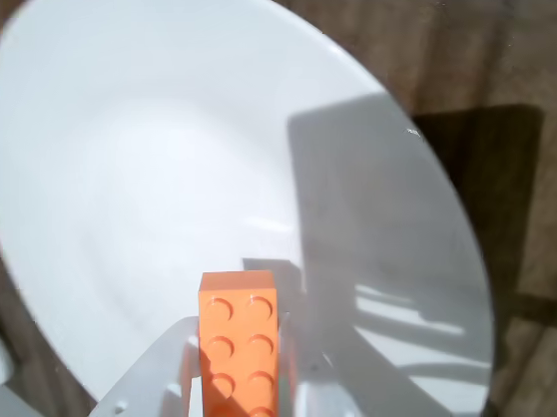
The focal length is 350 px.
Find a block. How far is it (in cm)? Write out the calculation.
Position in the image: (240, 338)
Endpoints: (199, 343), (277, 343)
Size in the image = 277 - 199 = 78 px
Physical size ≈ 2.0 cm
Depth = focal length · physical size / size in the image = 350 · 2.0 / 78 = 9.0 cm
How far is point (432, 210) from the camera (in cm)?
7.5
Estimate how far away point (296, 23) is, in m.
0.072
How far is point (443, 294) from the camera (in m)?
0.081
